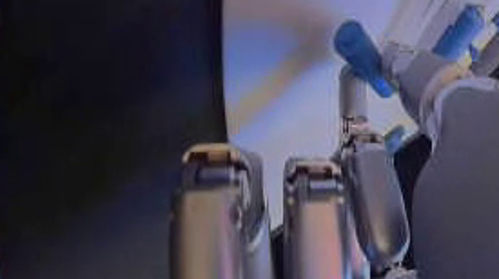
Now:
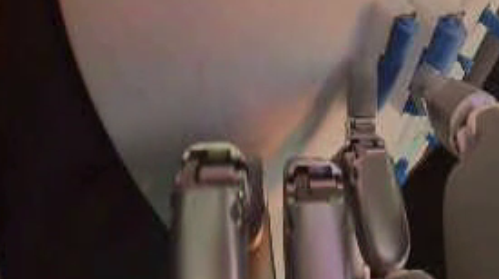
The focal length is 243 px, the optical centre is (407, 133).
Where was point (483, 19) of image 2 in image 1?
[496, 19]
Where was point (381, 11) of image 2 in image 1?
out of view
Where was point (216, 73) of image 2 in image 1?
out of view
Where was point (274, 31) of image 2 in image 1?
out of view
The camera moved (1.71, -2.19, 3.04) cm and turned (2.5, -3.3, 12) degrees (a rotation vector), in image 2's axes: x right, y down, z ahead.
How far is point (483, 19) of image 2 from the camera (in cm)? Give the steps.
In image 1: (496, 19)
Lens distortion: too large to triangulate
Depth by eye ≈ 23.1 cm
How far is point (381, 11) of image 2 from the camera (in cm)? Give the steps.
In image 1: out of view, so can't triangulate
Depth by eye ≈ 11.6 cm
